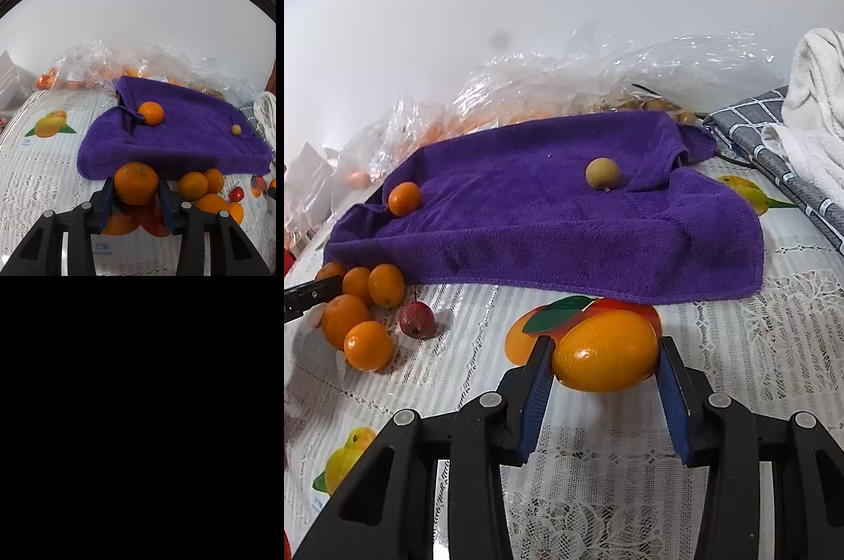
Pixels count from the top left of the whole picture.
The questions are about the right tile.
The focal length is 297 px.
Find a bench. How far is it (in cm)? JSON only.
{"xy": [792, 350], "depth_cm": 12.6}
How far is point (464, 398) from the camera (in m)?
0.130
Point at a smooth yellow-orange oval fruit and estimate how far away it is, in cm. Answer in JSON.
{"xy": [605, 350], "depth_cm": 10.0}
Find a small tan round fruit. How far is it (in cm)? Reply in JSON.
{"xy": [603, 173], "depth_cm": 22.4}
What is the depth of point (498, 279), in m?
0.179
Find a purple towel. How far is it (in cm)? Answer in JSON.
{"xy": [551, 225], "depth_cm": 15.8}
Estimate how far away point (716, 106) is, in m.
0.332
